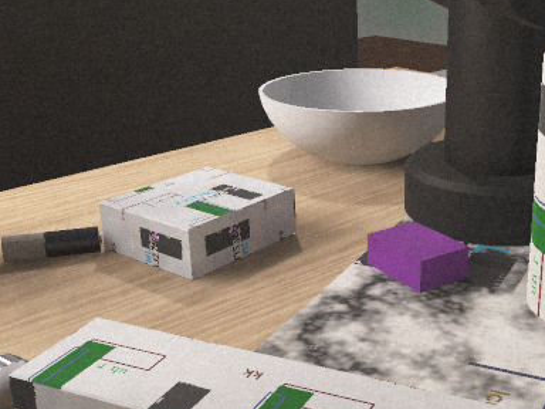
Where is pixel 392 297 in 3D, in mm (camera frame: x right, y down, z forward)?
(59, 46, 404)

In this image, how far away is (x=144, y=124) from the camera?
913mm

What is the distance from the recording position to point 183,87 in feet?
3.063

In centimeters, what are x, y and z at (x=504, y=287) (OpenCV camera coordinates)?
(11.6, 4.2, 40.8)

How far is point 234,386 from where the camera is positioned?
26.8cm

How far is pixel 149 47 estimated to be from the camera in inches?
35.25

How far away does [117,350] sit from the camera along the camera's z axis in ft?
0.970

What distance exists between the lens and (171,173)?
0.612 metres

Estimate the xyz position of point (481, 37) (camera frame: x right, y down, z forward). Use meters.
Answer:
(0.113, -0.091, 0.444)

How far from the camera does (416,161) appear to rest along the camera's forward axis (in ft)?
1.630

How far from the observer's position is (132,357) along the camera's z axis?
290 mm

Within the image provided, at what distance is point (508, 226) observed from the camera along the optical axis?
0.448 metres
